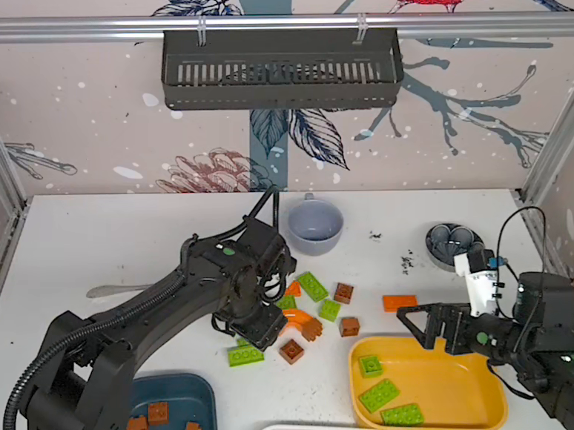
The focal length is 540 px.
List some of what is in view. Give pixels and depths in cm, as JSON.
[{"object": "green lego brick in tray", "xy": [386, 391], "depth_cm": 92.6}, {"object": "green long lego brick", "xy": [410, 414], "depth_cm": 89.7}, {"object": "lavender plastic cup", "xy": [315, 225], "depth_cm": 113.5}, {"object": "green lego brick", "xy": [310, 282], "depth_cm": 108.4}, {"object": "brown lego brick", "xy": [291, 351], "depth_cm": 96.8}]
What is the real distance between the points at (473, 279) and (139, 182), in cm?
79.1
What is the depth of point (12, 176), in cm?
123.9
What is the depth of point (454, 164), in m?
1.24
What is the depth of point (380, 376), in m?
0.95
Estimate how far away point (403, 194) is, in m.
1.27
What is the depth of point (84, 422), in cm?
50.1
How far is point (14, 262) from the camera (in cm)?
115.3
